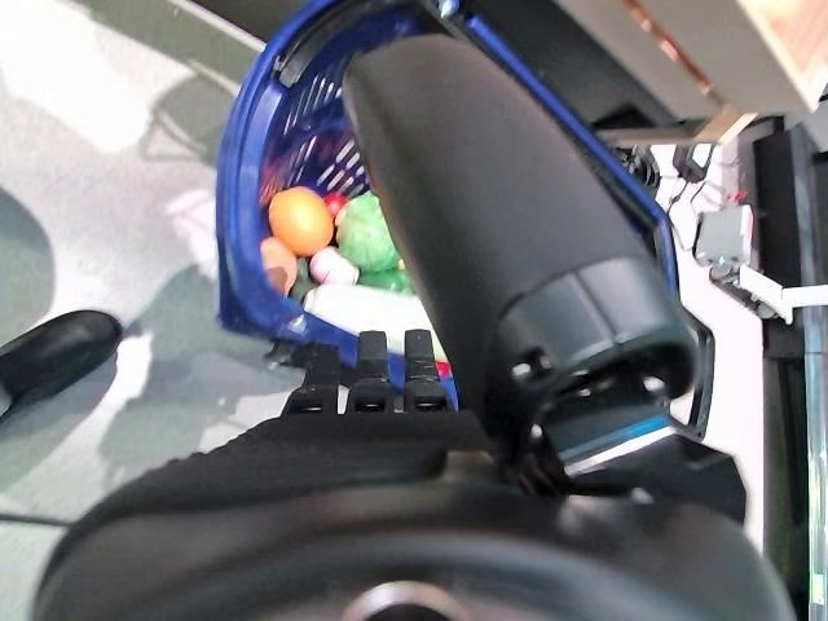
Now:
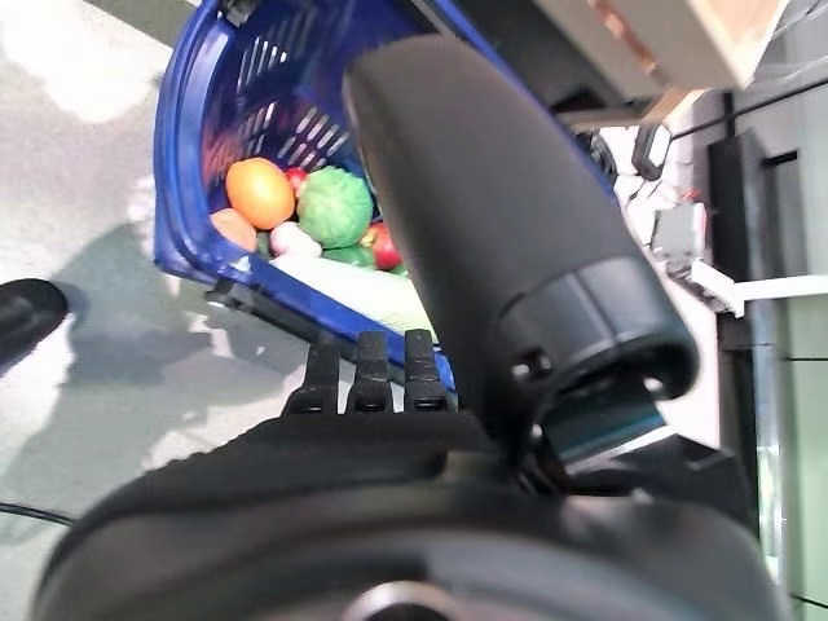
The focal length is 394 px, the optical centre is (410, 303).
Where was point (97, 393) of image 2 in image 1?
[150, 417]
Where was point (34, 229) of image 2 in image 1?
[90, 262]
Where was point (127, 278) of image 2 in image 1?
[176, 305]
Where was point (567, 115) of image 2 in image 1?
[610, 132]
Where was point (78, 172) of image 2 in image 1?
[129, 205]
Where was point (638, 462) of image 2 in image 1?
on the gripper
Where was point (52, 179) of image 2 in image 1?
[105, 213]
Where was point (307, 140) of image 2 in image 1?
[345, 168]
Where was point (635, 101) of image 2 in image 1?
[688, 121]
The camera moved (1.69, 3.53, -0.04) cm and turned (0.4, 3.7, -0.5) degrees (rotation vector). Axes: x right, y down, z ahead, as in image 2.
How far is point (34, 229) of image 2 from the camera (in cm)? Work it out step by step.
Same point in image 1: (90, 262)
Lens distortion: small
With the camera's turn undone = (90, 262) rotated by (-0.4, -3.7, 0.5) degrees = (46, 259)
Shift in y = 259 - 229 = 30 px
Pixels from centre = 259 - 303 = -44 px
Depth = (focal length · move down - pixels from centre · move ahead) / shift = (394 · 3.53 - (-44) · (-0.04)) / 30 = (1390.82 - 1.76) / 30 = 1389.06 / 30 = 46.3 cm
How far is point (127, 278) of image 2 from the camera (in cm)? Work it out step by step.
Same point in image 1: (176, 305)
Lens distortion: small
With the camera's turn undone = (176, 305) rotated by (-0.4, -3.7, 0.5) degrees = (140, 306)
Shift in y = 306 - 278 = 28 px
Pixels from centre = 306 - 303 = 3 px
Depth = (focal length · move down - pixels from centre · move ahead) / shift = (394 · 3.53 - 3 · (-0.04)) / 28 = (1390.82 - (-0.12)) / 28 = 1390.94 / 28 = 49.7 cm
